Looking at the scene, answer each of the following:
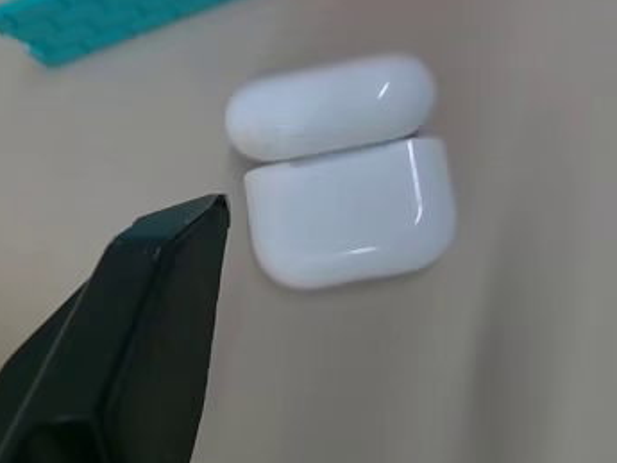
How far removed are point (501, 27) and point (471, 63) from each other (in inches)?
0.51

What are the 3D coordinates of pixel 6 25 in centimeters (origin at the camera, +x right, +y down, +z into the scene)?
(-7.6, -5.2, 17.9)

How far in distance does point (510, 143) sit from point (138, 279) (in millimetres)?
124

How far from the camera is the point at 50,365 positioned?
6.6cm

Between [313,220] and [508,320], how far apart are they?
0.05 m

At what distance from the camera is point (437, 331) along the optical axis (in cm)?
16.8

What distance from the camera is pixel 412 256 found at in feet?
0.55

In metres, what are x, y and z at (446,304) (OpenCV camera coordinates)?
(0.033, 0.018, 0.169)

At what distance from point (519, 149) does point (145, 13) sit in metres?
0.11

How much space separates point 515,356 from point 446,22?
0.291ft

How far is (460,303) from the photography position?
169 millimetres

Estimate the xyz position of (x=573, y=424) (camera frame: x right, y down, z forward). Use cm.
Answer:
(6.0, 4.4, 15.8)

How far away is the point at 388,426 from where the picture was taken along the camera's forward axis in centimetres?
16.6

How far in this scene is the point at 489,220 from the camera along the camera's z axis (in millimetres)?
171

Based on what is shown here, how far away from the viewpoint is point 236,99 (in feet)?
0.54

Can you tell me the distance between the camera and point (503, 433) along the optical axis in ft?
0.53

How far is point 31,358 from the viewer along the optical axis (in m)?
0.07

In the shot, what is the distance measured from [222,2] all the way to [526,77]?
8.6 cm
